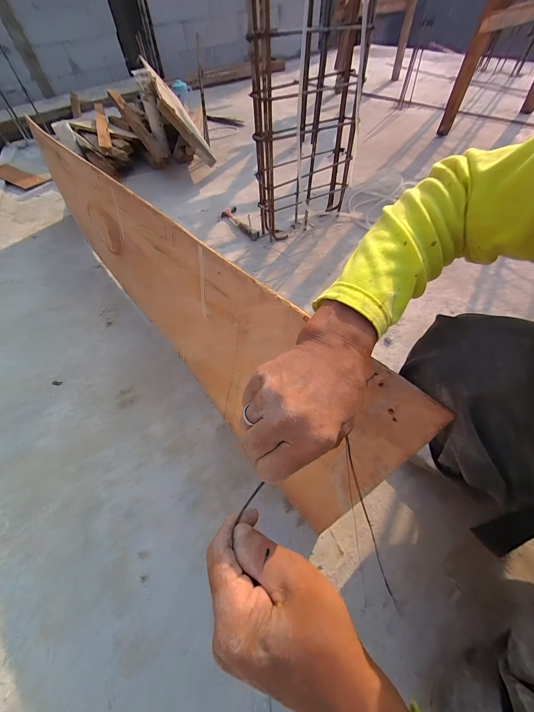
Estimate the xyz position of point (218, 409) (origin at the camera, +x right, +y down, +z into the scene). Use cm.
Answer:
(-12.0, 12.6, 63.5)

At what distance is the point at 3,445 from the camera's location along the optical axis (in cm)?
61.9

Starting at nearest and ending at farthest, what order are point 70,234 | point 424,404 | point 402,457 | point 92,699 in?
point 424,404 < point 402,457 < point 92,699 < point 70,234

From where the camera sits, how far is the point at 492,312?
31.04 inches

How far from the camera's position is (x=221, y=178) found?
1431 millimetres

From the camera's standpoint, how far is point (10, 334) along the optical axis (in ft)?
2.815

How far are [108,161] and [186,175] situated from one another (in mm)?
475

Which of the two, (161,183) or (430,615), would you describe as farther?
(161,183)

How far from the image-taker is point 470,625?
17.15 inches

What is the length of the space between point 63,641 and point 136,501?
0.207m

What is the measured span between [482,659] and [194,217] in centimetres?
147.8

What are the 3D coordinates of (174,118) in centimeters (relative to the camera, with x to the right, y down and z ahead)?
(-43.0, -109.0, 117.3)

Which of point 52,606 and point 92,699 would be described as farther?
point 52,606

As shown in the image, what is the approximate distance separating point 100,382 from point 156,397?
0.598ft

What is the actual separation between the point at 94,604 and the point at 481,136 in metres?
2.311

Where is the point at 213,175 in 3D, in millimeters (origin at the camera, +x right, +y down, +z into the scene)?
(-309, -1029, 1473)

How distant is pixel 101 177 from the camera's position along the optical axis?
0.611 meters

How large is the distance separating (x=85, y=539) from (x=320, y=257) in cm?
100.6

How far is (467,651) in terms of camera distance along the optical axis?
39.8 cm

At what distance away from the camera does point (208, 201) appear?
1.288 metres

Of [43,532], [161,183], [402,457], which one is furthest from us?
[161,183]

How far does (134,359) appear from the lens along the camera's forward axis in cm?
74.6
